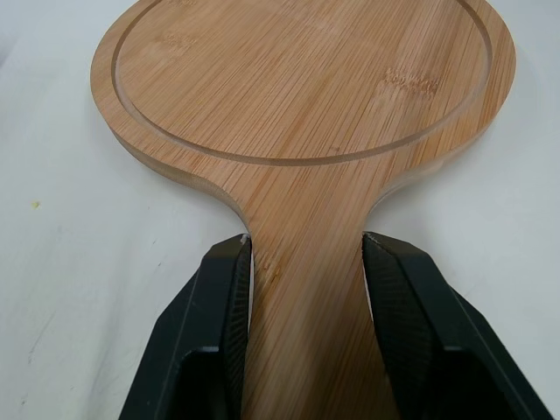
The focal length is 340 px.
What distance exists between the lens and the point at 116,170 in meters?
0.147

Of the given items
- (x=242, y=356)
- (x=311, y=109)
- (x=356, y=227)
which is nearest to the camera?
(x=242, y=356)

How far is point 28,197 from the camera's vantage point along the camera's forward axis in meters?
0.140

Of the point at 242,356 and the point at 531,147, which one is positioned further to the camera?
the point at 531,147

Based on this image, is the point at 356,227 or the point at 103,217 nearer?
the point at 356,227

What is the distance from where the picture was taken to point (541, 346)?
0.326ft

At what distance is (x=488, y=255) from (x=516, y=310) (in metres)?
0.019

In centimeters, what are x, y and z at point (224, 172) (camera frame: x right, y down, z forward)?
(-1.9, -1.3, 11.6)

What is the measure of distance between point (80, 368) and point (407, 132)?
0.132 meters

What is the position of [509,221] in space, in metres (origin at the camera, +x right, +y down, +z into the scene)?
(0.083, 0.004, 0.124)

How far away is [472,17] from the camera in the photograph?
0.157 m

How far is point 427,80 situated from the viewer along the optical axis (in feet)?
0.449

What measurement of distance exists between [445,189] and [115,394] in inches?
5.28

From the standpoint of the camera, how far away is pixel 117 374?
0.334ft

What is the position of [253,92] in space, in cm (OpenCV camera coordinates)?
(-1.1, -4.8, 13.8)

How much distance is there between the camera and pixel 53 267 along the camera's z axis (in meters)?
0.121

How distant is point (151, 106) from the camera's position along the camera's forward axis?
138mm

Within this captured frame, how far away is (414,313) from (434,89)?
0.103 metres

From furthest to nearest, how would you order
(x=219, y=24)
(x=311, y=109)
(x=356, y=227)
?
(x=219, y=24) > (x=311, y=109) > (x=356, y=227)

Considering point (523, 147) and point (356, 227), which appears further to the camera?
point (523, 147)

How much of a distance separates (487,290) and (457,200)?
0.037m

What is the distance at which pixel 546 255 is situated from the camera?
0.115 meters

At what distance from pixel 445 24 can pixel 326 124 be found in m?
0.086
